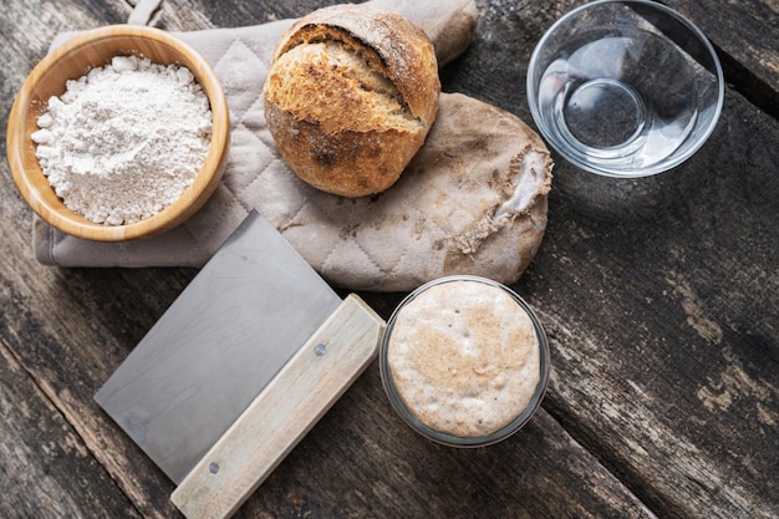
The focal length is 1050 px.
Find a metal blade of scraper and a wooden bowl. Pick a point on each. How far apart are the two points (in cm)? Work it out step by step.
Metal blade of scraper: pixel (217, 346), depth ≈ 62.5 cm
Wooden bowl: pixel (76, 67), depth ≈ 61.4 cm
Gap across the image ≈ 18.3 cm
Depth gap = 62.5 - 61.4 = 1.1 cm
Distance = √(gap across the image² + depth gap²) = √(18.3² + 1.1²) = 18.3 cm
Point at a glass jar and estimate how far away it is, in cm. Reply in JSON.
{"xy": [464, 361], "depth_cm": 57.0}
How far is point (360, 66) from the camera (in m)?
0.584
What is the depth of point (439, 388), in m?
0.571
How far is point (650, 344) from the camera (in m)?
0.632
